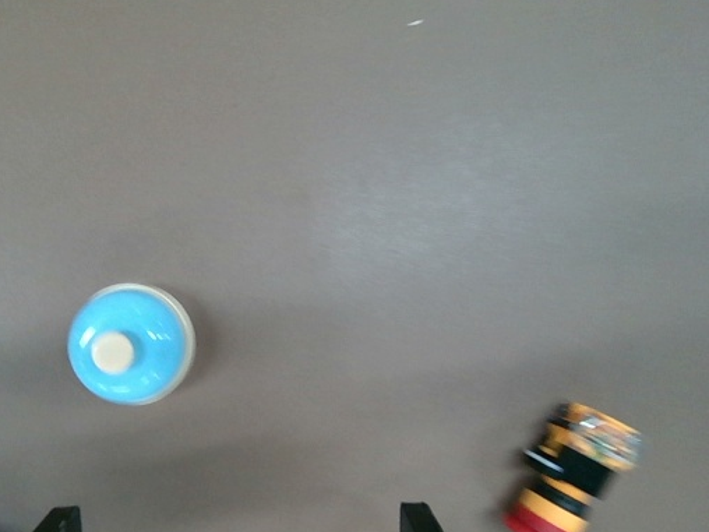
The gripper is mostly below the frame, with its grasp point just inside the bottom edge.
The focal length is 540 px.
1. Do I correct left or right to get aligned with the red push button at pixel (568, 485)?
For the red push button at pixel (568, 485), it's right.
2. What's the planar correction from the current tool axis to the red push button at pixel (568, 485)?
Aligning the claw with the red push button at pixel (568, 485) in the end effector's frame takes 0.158 m right and 0.036 m down.
